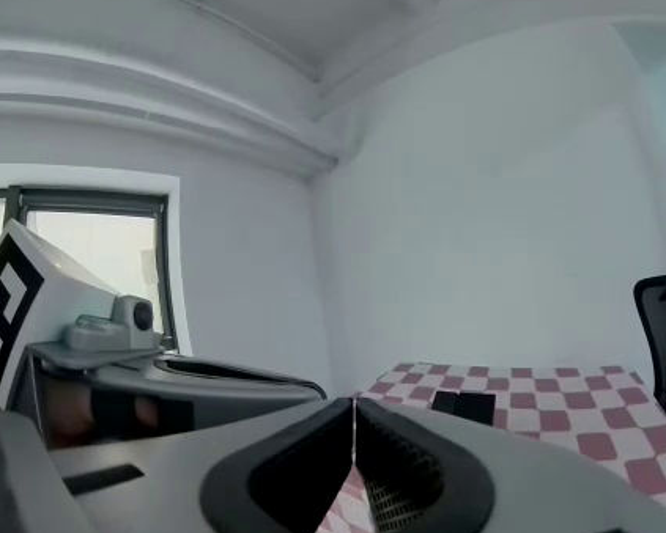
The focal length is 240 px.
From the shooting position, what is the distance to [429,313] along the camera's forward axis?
4.458ft

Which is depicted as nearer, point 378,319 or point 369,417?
point 369,417

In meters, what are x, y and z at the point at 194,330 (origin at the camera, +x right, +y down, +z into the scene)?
(-0.738, 0.333, 1.153)

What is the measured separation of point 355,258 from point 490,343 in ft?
3.416

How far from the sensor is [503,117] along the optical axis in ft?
3.338

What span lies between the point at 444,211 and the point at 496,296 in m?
0.566

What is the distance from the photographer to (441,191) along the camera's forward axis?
4.208 feet

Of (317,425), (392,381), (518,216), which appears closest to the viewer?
(317,425)

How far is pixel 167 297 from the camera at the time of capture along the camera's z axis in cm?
129.4

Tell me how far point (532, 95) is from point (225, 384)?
5.616 feet

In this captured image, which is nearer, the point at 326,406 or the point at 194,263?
the point at 326,406

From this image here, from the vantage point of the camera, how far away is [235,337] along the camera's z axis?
4.372 ft

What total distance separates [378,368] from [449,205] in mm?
1202

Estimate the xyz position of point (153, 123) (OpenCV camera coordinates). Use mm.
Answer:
(-910, -720, 961)

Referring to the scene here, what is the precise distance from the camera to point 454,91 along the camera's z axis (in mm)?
1177

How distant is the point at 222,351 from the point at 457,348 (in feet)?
4.475

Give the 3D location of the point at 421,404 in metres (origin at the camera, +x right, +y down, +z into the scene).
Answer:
(0.230, 0.369, 0.546)

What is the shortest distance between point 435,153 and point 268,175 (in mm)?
1157

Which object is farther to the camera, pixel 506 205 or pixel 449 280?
pixel 449 280

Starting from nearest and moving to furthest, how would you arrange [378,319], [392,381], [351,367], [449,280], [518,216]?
[392,381], [518,216], [449,280], [378,319], [351,367]

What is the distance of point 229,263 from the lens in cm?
137.2

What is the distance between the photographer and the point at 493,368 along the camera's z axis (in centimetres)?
64.7

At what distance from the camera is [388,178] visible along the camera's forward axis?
1504 mm
